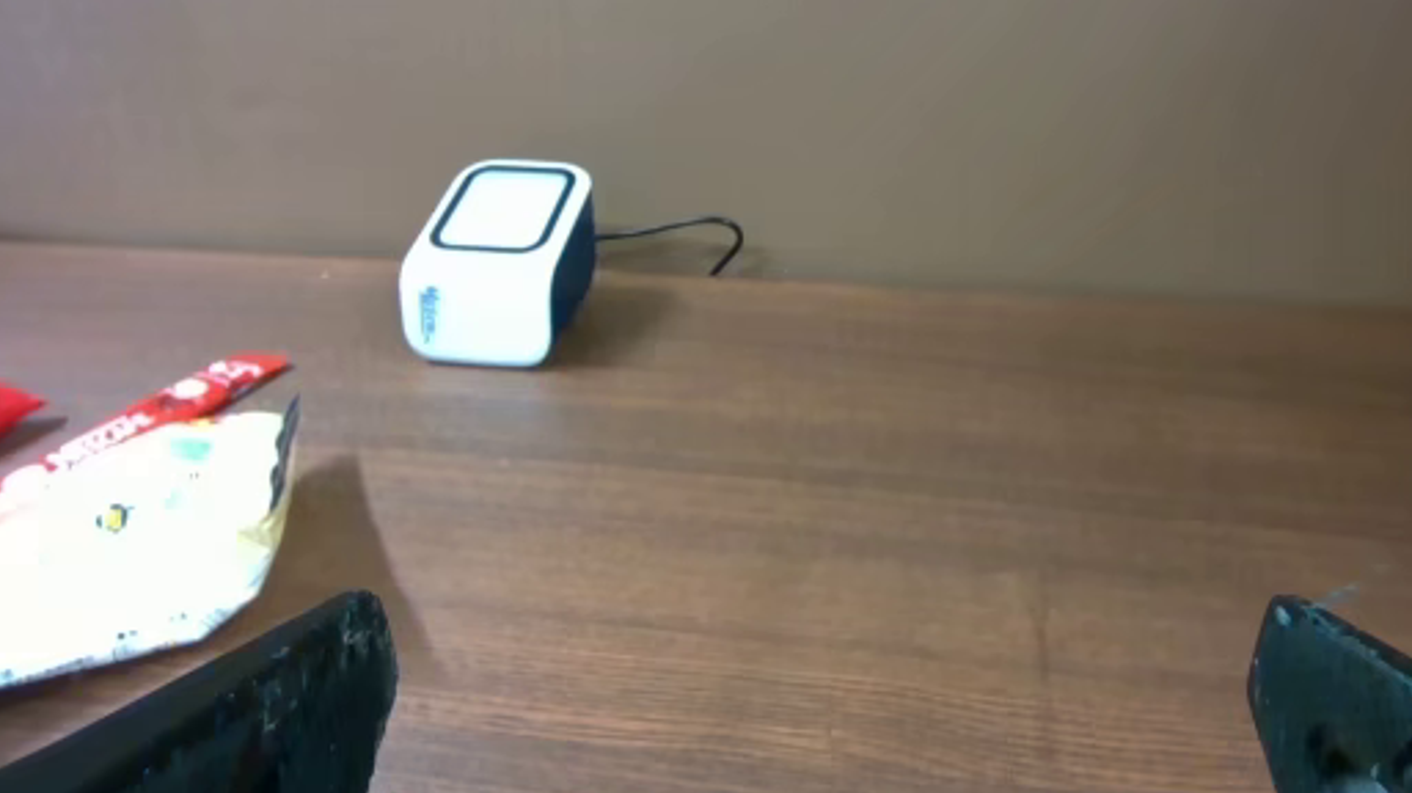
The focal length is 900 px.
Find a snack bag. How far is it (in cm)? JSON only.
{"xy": [100, 576], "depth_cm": 30.8}
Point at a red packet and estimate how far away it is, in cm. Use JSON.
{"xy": [205, 392], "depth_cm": 46.9}
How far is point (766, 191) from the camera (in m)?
0.62
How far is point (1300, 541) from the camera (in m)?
0.40
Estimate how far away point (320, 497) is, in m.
0.41
